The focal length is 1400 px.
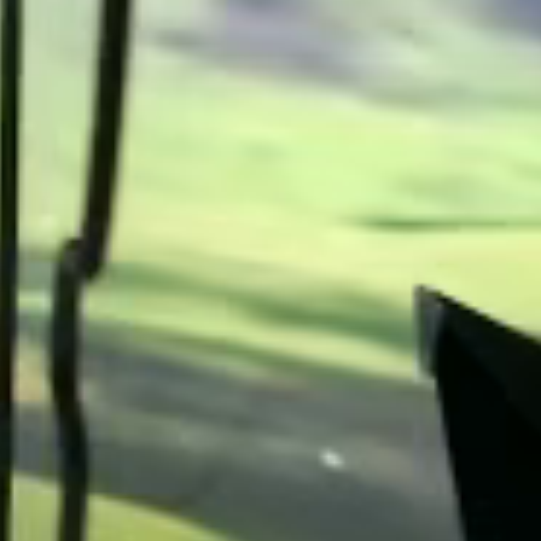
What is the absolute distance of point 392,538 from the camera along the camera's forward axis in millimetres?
266

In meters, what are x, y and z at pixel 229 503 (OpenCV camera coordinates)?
(-0.008, 0.044, 0.273)

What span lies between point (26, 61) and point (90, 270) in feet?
0.141

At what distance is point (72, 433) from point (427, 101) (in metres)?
0.096

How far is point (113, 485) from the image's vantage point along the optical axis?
279 millimetres

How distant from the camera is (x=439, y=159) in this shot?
0.830 feet

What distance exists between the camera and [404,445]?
10.34 inches

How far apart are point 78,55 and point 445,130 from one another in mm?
71

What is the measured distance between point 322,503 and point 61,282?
0.214 feet

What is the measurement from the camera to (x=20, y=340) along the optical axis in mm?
280

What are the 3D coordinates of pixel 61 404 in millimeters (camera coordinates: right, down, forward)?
(-42, 27, 279)

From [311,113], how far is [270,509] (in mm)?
75

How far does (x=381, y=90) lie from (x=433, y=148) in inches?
0.55

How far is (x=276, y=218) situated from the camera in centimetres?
26.2

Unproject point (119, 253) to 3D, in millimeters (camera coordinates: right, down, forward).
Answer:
(-29, -3, 271)

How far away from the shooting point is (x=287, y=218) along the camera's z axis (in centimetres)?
26.2

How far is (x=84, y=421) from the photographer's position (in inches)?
10.97

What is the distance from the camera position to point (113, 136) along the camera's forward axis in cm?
26.8
